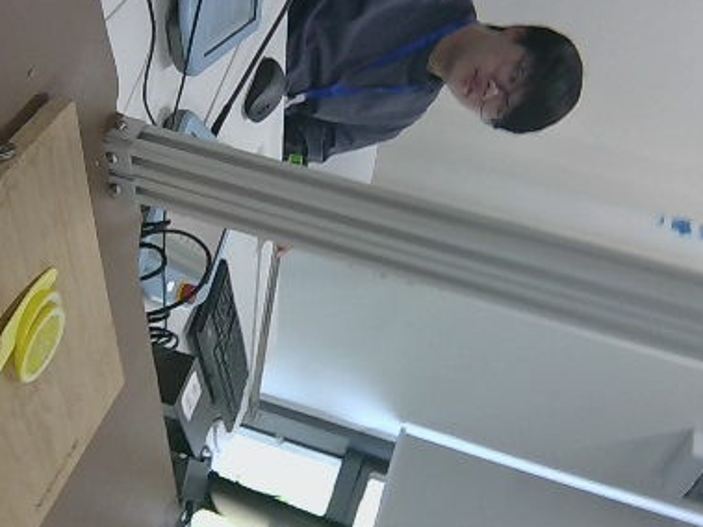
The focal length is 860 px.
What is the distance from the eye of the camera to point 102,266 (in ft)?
2.282

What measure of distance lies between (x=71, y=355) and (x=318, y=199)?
0.232 metres

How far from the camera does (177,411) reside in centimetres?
116.2

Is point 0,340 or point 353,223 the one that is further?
point 353,223

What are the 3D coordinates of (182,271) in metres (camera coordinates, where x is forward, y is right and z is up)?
(1.133, -0.224, -0.011)

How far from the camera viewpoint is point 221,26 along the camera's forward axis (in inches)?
39.78

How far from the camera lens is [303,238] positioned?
636 millimetres

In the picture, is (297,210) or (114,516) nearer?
(297,210)

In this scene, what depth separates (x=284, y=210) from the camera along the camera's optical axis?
624mm

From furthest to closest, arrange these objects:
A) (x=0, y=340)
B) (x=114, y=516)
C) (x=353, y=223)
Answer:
1. (x=114, y=516)
2. (x=353, y=223)
3. (x=0, y=340)

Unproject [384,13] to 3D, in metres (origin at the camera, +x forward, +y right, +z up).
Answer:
(1.604, 0.060, 0.460)

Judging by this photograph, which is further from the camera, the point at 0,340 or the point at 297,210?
the point at 297,210

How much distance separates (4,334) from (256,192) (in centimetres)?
20.2

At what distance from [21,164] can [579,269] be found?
1.202 ft

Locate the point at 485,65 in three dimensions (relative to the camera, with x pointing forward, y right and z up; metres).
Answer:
(1.632, 0.245, 0.366)

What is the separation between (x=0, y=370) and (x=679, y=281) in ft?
1.480

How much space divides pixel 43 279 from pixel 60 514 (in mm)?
299

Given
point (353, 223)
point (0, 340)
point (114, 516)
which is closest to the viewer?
point (0, 340)

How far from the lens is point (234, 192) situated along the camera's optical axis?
62.9 cm

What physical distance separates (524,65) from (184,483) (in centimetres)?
94.9

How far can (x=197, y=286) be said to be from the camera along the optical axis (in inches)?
45.54

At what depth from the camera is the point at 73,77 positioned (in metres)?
0.572

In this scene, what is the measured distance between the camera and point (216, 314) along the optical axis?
1.350 metres
